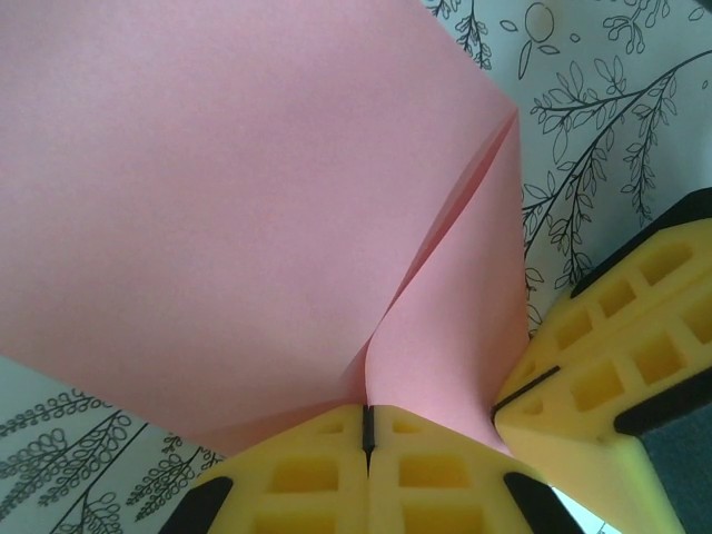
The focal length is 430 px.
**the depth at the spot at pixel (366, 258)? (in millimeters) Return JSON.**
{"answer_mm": 92}

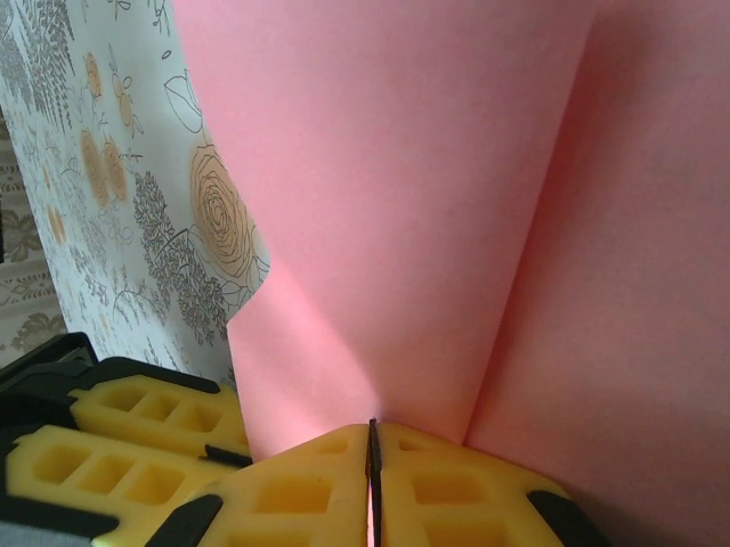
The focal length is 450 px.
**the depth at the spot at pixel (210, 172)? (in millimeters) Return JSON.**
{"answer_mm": 128}

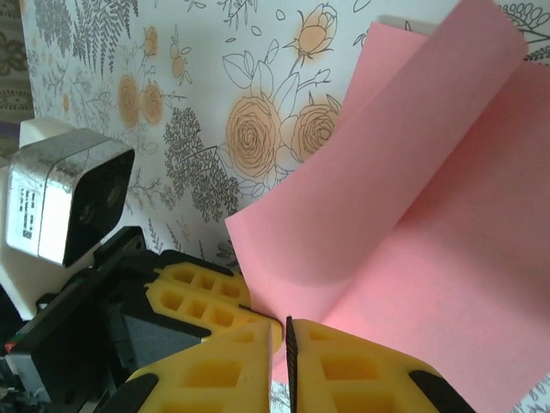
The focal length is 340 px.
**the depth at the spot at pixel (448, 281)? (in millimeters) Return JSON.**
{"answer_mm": 108}

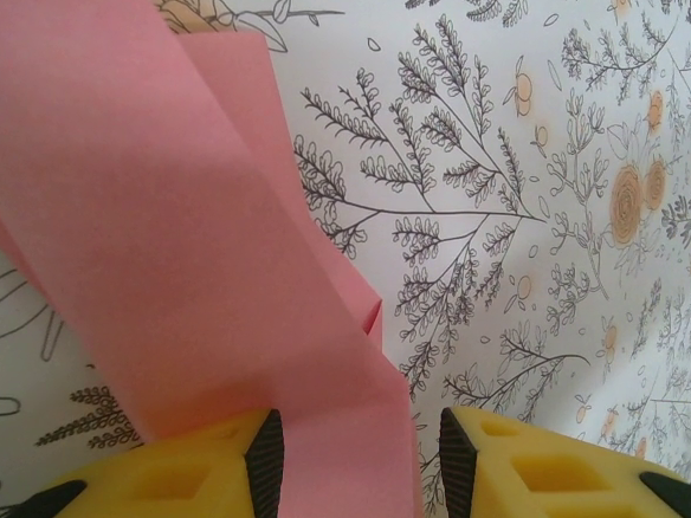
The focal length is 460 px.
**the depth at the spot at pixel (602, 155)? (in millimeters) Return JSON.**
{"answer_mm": 198}

